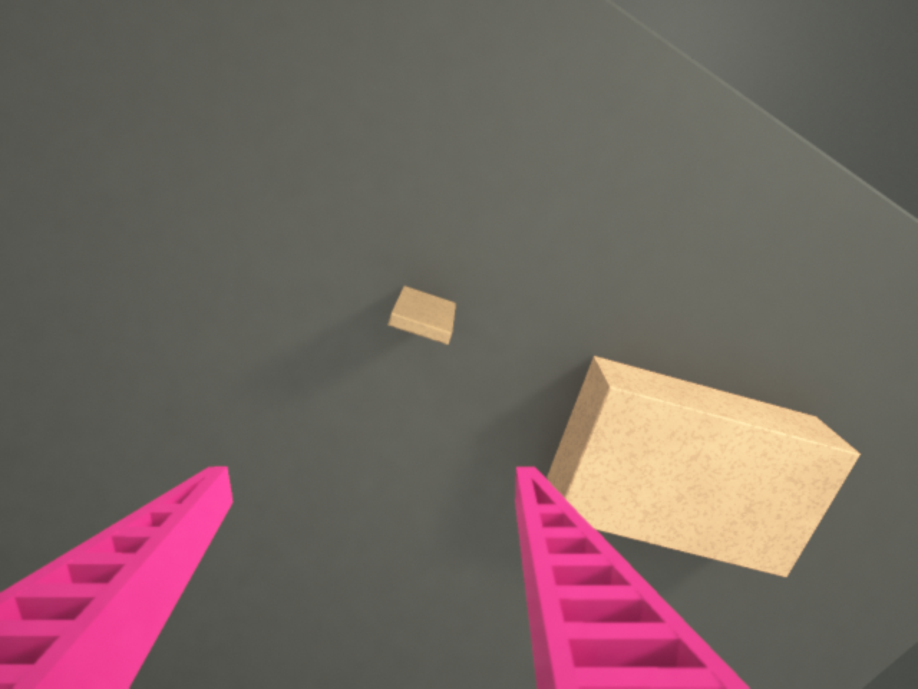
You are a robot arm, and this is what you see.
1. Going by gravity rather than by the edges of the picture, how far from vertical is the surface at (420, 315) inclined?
~1 degree
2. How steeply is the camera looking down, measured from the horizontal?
~70 degrees
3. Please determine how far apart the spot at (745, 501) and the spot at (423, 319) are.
~8.0in
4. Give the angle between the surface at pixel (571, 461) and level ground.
~89 degrees
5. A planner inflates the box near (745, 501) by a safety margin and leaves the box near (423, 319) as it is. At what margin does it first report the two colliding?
~3.4in
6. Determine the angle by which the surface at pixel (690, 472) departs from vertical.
~90 degrees
